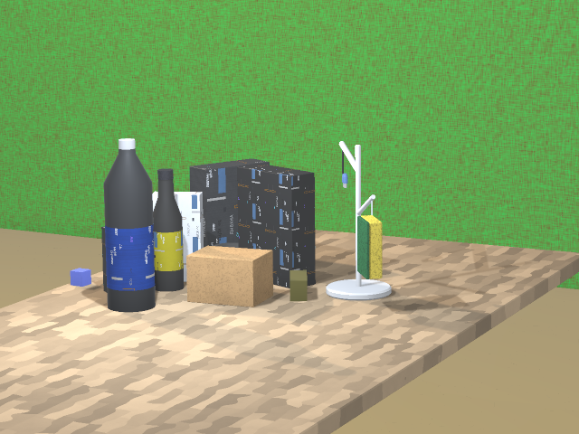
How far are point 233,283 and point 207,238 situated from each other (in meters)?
0.343

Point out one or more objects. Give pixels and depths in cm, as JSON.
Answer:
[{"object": "box", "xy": [279, 217], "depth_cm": 336.3}, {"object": "block", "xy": [298, 285], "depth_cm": 326.0}]

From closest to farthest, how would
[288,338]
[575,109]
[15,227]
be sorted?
1. [288,338]
2. [575,109]
3. [15,227]

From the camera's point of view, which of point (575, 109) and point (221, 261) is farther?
point (575, 109)

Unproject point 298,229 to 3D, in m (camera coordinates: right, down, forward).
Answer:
(0.018, 0.023, 3.352)

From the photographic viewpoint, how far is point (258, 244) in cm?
342.0

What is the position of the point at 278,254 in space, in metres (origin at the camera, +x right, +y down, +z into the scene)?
(-0.022, 0.072, 3.380)

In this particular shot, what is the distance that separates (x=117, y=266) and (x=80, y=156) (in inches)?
165.60

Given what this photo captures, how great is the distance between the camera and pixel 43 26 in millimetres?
7317

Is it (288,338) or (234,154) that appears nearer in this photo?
(288,338)

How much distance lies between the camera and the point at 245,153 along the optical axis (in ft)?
22.786

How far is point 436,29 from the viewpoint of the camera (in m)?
6.456

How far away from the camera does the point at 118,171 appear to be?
3.166 meters

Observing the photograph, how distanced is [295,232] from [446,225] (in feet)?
10.752

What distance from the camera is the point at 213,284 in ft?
10.643

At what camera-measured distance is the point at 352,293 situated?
128.53 inches

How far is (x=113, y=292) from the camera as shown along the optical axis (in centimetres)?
320.2

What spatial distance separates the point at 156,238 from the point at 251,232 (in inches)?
7.87
